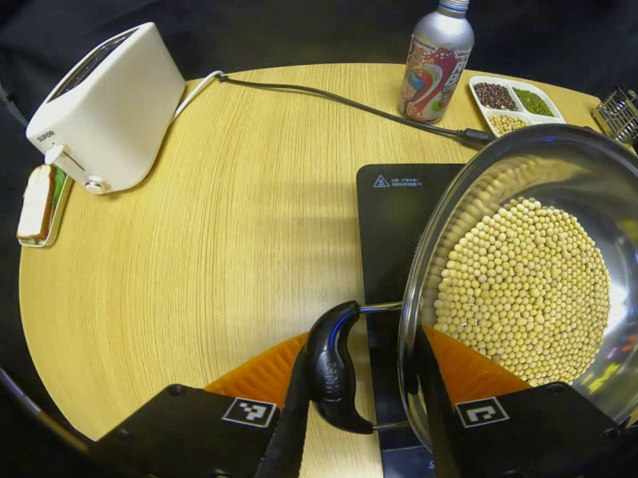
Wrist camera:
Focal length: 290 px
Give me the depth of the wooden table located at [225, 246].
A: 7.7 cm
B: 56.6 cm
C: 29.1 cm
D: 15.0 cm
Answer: C
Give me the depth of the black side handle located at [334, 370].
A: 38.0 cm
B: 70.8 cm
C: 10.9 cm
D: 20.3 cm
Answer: C
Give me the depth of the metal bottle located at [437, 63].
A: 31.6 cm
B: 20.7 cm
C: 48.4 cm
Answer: B
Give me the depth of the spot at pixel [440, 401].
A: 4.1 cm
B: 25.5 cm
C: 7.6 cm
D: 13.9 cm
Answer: C
